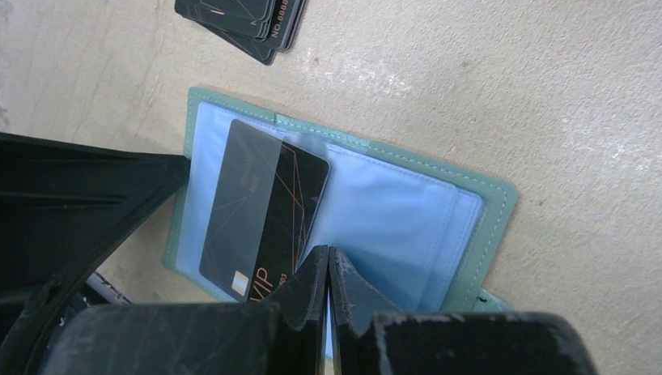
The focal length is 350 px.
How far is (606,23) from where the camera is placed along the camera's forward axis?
10.9 cm

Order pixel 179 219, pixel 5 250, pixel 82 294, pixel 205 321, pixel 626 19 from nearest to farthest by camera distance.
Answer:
pixel 205 321, pixel 626 19, pixel 5 250, pixel 179 219, pixel 82 294

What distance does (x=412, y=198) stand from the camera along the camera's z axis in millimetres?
139

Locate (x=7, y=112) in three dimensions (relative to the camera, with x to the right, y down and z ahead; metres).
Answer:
(-0.246, -0.057, 0.267)

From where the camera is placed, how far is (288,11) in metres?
0.151

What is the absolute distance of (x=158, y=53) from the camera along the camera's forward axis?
0.192 meters

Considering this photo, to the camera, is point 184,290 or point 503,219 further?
point 184,290

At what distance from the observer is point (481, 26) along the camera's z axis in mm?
124

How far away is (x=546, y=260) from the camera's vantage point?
123mm

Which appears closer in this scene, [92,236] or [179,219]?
[92,236]

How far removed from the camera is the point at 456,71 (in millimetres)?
129

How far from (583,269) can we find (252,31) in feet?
0.524

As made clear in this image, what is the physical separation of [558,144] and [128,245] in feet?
0.785

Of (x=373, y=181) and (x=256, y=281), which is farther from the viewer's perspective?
(x=256, y=281)

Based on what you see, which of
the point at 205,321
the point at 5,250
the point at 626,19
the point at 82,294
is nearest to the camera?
the point at 205,321

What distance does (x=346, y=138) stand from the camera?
0.491 feet

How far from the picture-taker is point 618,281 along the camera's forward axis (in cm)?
11.5

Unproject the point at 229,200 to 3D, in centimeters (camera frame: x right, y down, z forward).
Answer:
(-5.1, 0.7, 17.5)

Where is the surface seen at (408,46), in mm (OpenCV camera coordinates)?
(30, -54, 135)

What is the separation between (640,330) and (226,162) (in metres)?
0.177

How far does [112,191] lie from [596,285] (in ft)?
0.650

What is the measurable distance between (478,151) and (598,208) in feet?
0.140

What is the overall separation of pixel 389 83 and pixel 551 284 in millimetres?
96
